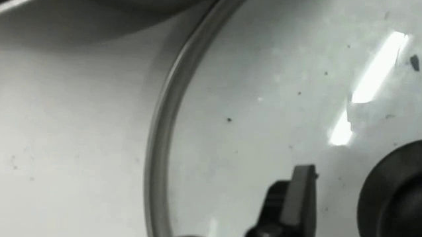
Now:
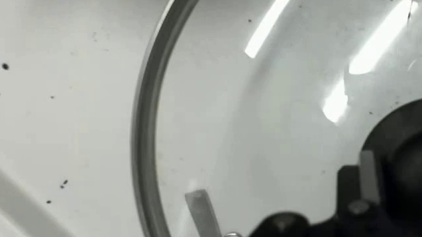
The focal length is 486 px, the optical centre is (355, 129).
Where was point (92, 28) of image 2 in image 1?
[8, 149]
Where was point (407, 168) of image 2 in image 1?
moved
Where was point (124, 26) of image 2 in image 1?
[52, 142]
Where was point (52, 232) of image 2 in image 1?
out of view
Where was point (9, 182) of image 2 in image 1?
out of view
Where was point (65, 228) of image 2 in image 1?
out of view
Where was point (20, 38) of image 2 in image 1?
out of view
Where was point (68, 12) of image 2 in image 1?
out of view
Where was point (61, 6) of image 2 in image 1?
out of view
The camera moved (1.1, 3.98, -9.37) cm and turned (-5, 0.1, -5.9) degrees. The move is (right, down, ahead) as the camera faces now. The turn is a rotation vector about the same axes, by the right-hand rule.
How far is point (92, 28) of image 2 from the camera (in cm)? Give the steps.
Match in image 1: (8, 149)
Lens distortion: small
Without the rotation = (8, 149) rotated by (5, -0.1, 5.9) degrees = (7, 71)
Shift in x = 7 - 92 = -85 px
Pixels from centre = 7 - 355 = -348 px
Depth = (focal length * move right - pixels from centre * move ahead) / shift = (486 * 1.1 - (-348) * (-9.37)) / (-85) = (534.6 - 3260.76) / (-85) = -2726.16 / (-85) = 32.1 cm
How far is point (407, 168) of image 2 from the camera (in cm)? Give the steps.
Match in image 1: it moved, so can't triangulate
Depth: about 15.0 cm
